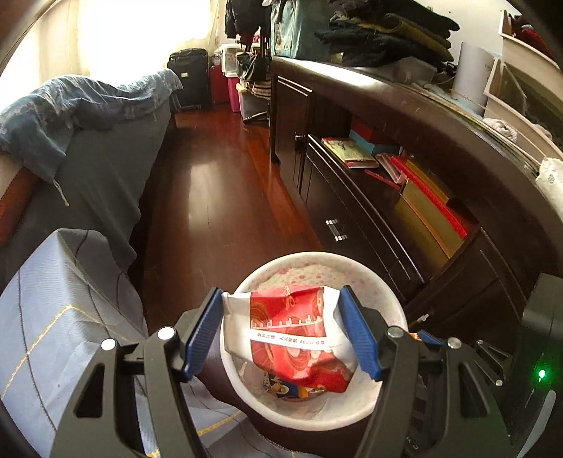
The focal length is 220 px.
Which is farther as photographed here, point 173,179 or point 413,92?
point 173,179

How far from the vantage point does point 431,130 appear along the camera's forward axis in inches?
9.51

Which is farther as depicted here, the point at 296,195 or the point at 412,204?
the point at 296,195

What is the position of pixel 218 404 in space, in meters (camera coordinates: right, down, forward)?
(-0.110, 0.293, 0.274)

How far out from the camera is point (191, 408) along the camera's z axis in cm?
19.2

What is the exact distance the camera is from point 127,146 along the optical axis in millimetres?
613

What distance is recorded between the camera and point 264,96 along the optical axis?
128.8 centimetres

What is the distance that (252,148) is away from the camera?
4.475ft

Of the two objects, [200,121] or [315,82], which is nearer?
[315,82]

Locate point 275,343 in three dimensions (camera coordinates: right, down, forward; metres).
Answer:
(-0.004, 0.055, 0.099)

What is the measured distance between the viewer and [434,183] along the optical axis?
1.130ft

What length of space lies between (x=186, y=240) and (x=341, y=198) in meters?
0.63

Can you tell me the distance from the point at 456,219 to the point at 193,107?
253.4 centimetres

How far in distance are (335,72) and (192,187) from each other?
902 millimetres

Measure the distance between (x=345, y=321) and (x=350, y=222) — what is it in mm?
487

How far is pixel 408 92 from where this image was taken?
259 millimetres

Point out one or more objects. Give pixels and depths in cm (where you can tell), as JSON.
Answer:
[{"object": "white flower-patterned trash bin", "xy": [394, 310], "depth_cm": 23.4}, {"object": "dark wooden cabinet", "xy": [405, 197], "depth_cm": 49.6}, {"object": "blue blanket", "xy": [88, 102]}, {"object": "grey-blue checked cloth", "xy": [53, 324]}]

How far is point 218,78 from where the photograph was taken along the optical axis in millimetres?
1832
